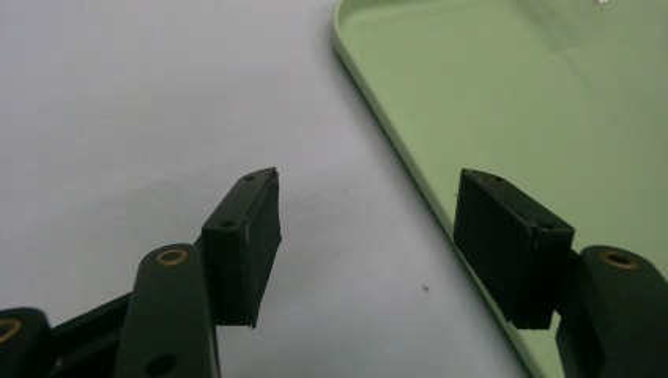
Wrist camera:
Query: Quick one: the point at (155, 333) or the point at (446, 333), which is farther out from the camera?
Result: The point at (446, 333).
Query: Which one's nearer, the point at (423, 238) or the point at (597, 129)?
Result: The point at (423, 238).
Query: Work out how far the point at (489, 170) is from the camera's viewpoint. No need to be exact. Say it as you would aloud.
Result: One hundred eighty-seven millimetres.
Query: Check whether the distance from the camera to the point at (133, 202) exceeds 200 millimetres. (Y/N)
Result: N.
Query: Is the point at (523, 254) less than 100 millimetres away from where the picture was taken? (Y/N)
Result: Y.
